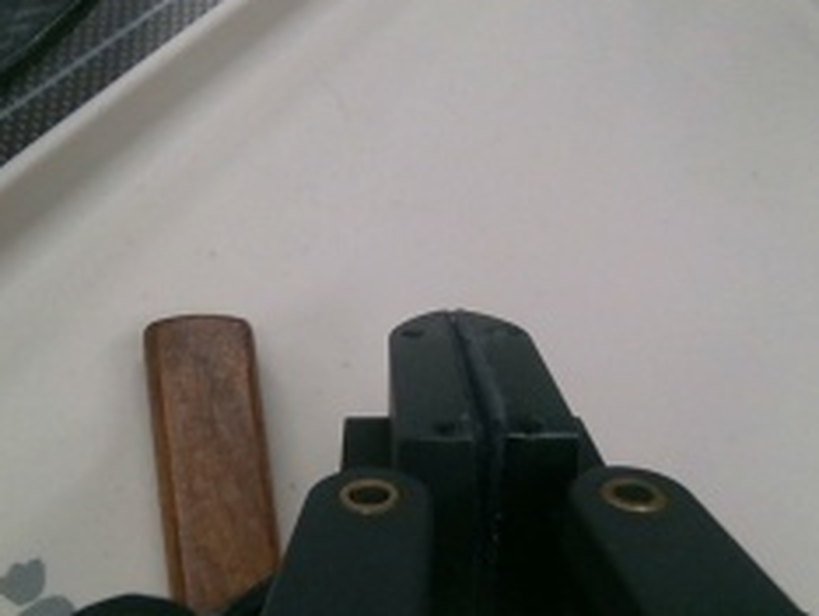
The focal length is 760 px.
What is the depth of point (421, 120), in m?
0.16
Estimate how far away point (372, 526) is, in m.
0.07
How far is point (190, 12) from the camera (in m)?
0.16
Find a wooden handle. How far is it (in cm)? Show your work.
Position in the image: (208, 456)
Edges: (159, 468), (267, 457)
Apparent span = √((267 − 159)² + (468 − 457)²) = 109 px
Real span ≈ 1.5 cm
Distance = focal length × real span / apparent span = 760 × 1.5 / 109 = 10.5 cm
